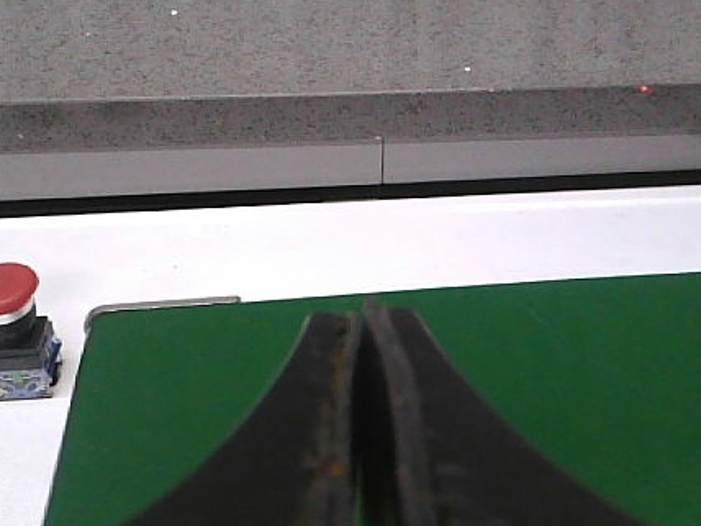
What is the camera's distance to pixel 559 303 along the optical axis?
0.43 metres

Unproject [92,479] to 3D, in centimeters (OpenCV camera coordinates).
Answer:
(-10.8, 9.0, 35.2)

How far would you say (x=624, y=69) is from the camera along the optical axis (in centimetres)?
58.8

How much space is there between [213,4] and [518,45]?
0.27 meters

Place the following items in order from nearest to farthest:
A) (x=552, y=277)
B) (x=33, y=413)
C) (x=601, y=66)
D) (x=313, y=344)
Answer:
(x=313, y=344) < (x=33, y=413) < (x=552, y=277) < (x=601, y=66)

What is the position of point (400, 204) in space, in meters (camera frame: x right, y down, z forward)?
(0.039, -0.046, 0.620)

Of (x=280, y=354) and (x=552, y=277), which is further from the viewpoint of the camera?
(x=552, y=277)

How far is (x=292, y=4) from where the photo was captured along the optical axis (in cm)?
68.5

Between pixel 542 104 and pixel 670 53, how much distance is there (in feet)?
0.40

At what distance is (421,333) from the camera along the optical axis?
10.9 centimetres

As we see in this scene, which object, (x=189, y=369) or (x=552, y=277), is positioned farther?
(x=552, y=277)

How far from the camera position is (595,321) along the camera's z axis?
42.1 centimetres

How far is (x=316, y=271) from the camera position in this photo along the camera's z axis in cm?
55.8

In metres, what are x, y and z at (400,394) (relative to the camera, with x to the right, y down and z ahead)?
(0.006, 0.014, 0.091)

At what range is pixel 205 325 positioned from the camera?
0.42m

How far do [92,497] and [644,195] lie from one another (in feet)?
1.52

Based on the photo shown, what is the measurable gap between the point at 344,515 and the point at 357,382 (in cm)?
3.7

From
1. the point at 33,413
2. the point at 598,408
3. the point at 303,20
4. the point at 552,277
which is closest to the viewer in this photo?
the point at 598,408

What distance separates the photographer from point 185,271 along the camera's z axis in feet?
1.84

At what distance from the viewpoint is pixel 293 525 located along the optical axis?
0.215ft

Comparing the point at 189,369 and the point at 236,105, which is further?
the point at 236,105

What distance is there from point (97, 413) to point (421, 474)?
0.33 m

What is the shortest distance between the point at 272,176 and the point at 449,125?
5.49 inches
